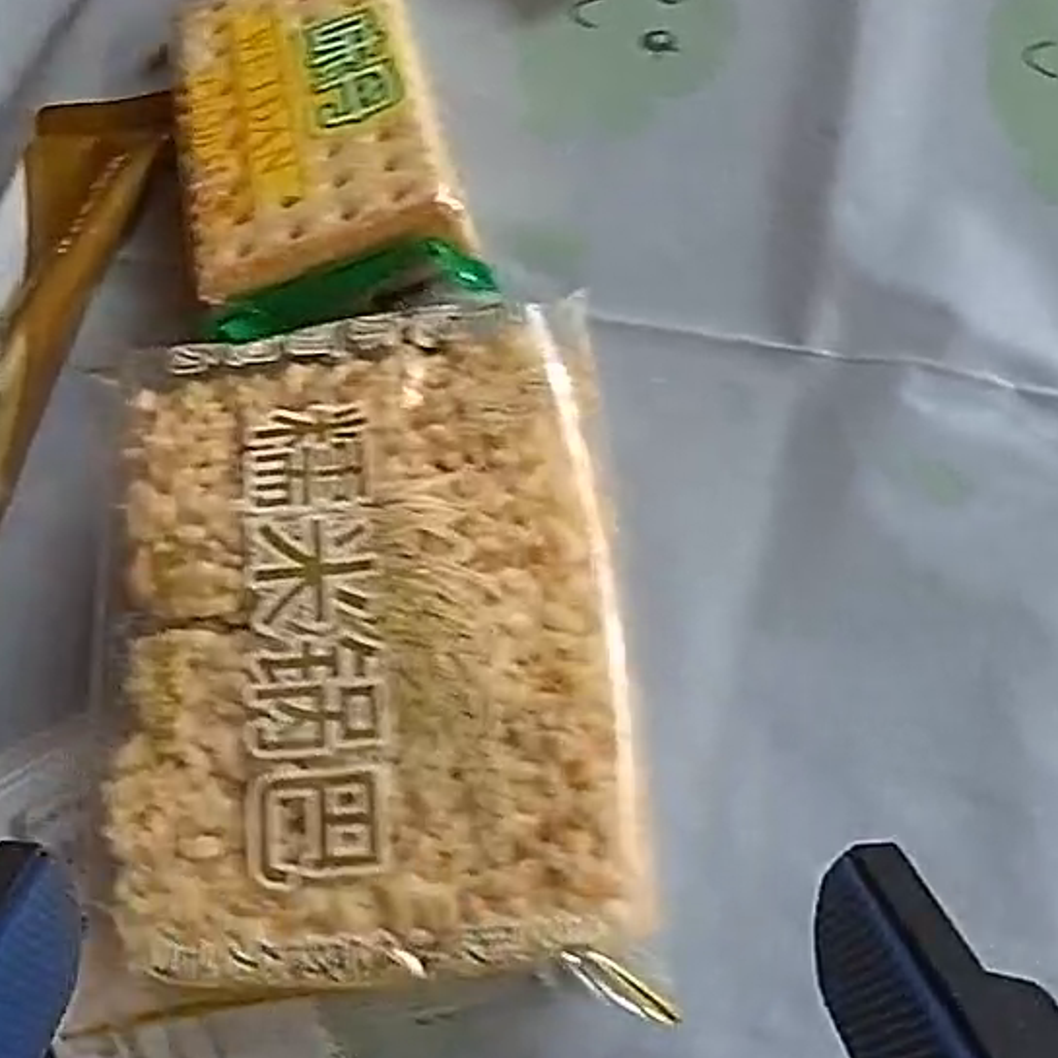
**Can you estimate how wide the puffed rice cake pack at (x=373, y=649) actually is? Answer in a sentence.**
The width of the puffed rice cake pack at (x=373, y=649) is 0.073m.

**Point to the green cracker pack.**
(x=305, y=125)

